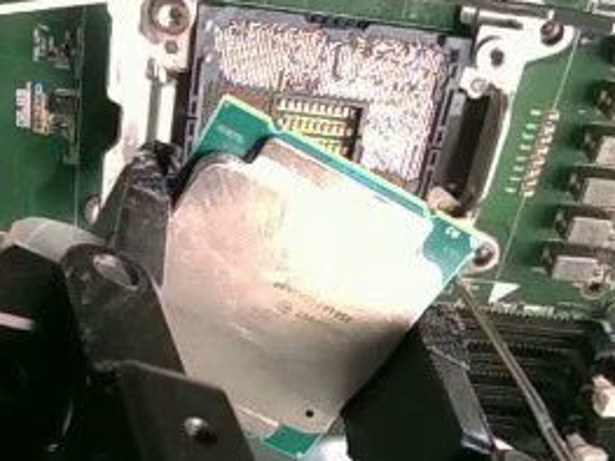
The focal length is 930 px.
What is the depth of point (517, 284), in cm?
23.6
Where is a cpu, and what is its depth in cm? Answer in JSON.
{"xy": [309, 249], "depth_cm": 13.9}
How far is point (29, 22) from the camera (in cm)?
20.1
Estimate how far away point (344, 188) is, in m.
0.136
